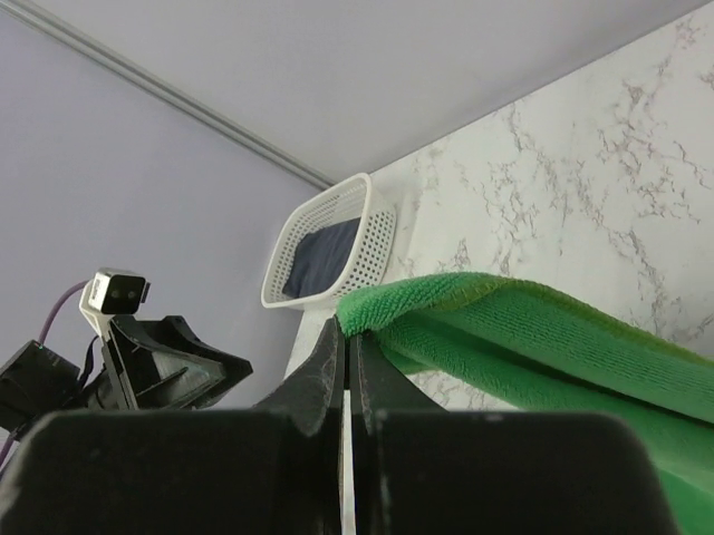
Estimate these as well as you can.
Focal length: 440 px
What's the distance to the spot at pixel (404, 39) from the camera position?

62.2 cm.

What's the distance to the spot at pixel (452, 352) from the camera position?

15.2 cm.

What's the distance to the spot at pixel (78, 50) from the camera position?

79.7 cm.

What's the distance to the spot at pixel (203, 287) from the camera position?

89.8 cm.

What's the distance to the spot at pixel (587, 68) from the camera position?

55.3 cm.

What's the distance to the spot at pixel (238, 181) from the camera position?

96.1 cm.

